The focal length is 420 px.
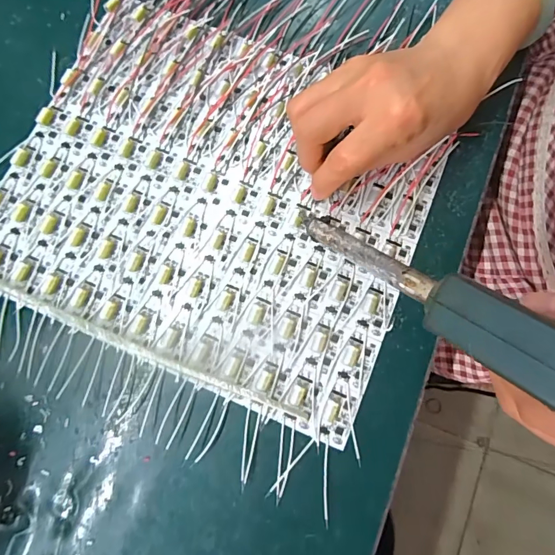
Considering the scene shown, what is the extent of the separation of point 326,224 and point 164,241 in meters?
0.124

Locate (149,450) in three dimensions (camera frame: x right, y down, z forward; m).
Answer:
(-0.077, 0.102, 0.286)

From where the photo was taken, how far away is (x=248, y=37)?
12.05 inches

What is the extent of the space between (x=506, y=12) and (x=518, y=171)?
140mm

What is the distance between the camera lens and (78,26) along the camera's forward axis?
1.055 ft

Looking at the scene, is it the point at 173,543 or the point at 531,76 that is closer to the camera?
the point at 173,543

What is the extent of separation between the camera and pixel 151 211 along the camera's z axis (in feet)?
0.981

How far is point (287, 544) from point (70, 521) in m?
0.131

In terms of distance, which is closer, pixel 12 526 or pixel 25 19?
pixel 12 526

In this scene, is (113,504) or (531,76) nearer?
(113,504)

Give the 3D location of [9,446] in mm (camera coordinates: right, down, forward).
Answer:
(-165, 101, 297)

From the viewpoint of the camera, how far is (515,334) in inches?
6.14

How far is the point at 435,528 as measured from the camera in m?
0.969

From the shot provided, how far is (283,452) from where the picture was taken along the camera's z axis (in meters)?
0.280

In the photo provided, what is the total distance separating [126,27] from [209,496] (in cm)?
33.5

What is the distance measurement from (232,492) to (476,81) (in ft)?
0.954

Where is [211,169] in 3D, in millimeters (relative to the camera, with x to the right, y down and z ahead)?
(-47, -81, 301)

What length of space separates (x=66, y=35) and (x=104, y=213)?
0.512ft

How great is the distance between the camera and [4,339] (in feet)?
0.989

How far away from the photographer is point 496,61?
0.768 feet

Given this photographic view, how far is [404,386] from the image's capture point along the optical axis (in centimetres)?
27.8
